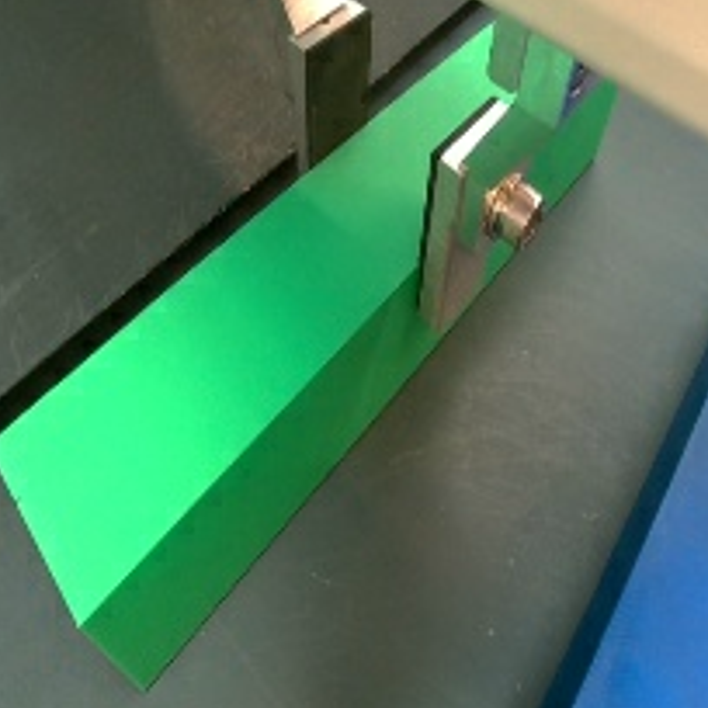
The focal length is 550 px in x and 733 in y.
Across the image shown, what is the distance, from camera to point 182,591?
0.111 m

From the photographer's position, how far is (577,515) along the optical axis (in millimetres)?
140

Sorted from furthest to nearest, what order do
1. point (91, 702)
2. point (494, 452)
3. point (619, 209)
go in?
point (619, 209) > point (494, 452) > point (91, 702)

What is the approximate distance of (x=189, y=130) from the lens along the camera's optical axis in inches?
6.74

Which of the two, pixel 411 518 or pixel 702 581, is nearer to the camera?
pixel 702 581

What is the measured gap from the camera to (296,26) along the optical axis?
124 millimetres

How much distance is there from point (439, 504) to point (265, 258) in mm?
64

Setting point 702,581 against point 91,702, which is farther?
point 91,702

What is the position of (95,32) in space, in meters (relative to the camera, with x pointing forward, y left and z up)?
(0.155, 0.075, 0.070)

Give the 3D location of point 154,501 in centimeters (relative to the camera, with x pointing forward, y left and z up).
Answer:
(9.9, 3.6, -2.0)

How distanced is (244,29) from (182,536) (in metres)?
0.135

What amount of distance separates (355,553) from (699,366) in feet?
0.351

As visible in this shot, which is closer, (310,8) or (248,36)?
(310,8)

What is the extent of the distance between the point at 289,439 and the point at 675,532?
0.075m

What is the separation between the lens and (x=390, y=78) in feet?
0.757

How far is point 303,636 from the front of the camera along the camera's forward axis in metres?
0.126

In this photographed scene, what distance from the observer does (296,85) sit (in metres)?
0.128

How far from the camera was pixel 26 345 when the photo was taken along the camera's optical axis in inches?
5.75

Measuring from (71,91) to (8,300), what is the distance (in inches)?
1.86

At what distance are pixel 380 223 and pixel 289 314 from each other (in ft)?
0.099

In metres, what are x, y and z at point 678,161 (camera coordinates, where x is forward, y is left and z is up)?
(0.207, -0.124, 0.055)

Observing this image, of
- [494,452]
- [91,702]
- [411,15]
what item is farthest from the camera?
[411,15]

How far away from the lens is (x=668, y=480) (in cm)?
10.6
